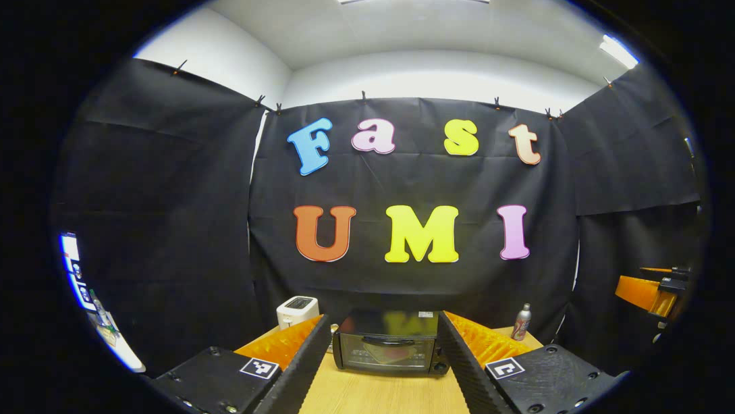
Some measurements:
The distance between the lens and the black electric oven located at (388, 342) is forty-three centimetres.
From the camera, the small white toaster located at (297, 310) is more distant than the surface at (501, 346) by fifty-eight centimetres.
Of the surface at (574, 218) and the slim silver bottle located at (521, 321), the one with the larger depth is the surface at (574, 218).
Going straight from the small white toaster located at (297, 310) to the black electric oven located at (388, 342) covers thirty-seven centimetres.
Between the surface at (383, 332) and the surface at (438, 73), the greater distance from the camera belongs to the surface at (438, 73).
